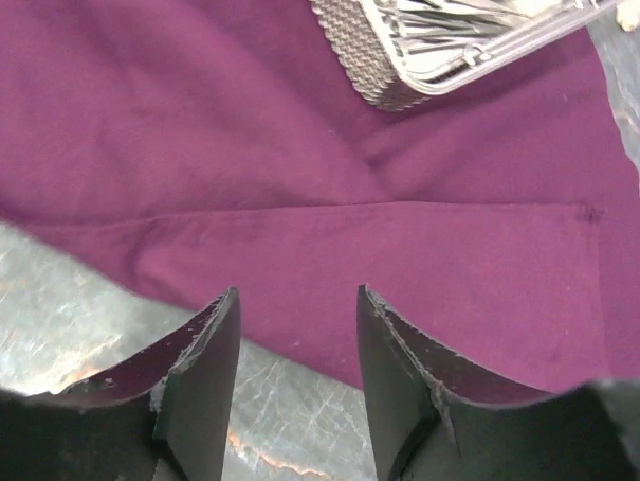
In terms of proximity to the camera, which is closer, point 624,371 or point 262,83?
point 262,83

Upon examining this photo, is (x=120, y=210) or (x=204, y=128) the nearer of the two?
(x=120, y=210)

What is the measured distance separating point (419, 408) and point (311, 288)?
23.7cm

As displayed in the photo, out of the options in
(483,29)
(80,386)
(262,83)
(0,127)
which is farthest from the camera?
(483,29)

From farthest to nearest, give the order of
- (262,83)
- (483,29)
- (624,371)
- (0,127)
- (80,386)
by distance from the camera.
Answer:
(624,371) → (483,29) → (262,83) → (0,127) → (80,386)

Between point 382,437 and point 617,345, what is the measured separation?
39.6cm

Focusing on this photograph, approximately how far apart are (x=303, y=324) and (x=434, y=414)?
9.57 inches

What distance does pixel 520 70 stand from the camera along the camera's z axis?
386 mm

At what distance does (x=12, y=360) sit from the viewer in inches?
9.65

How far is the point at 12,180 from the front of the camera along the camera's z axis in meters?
0.249

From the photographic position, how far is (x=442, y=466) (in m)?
0.063

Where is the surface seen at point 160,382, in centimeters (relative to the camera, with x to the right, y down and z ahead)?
(-2.7, 2.4, 7.4)

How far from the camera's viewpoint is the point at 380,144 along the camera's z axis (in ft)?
1.100

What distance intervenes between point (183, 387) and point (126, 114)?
0.238 m

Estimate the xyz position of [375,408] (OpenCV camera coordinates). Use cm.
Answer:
(1.4, 4.4, 11.9)

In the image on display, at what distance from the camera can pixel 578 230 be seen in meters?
0.402

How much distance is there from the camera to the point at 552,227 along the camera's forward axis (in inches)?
15.40

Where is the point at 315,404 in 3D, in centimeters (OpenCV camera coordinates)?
(-0.3, 11.1, 30.8)

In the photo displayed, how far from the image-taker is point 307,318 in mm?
307

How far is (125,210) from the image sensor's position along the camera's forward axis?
0.885 feet

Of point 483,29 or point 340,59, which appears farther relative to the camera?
point 483,29

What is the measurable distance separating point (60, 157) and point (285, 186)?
0.136m

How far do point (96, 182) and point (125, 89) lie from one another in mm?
60
